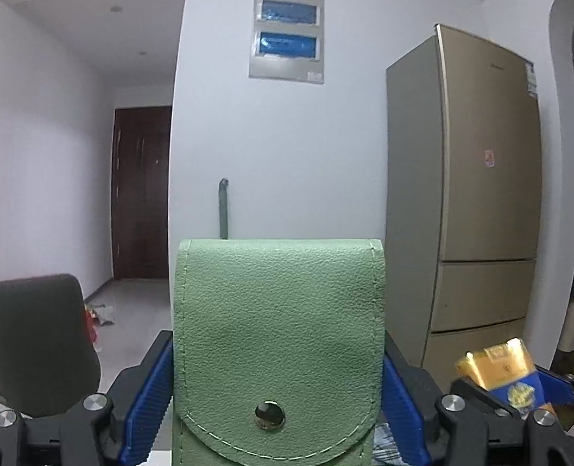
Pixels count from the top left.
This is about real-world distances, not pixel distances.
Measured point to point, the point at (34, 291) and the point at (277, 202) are 98.8 cm apart.
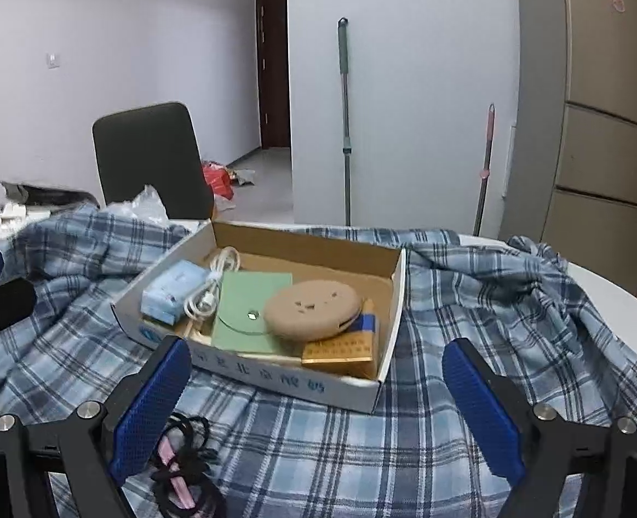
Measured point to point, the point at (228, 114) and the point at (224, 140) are 29.4 cm apart.
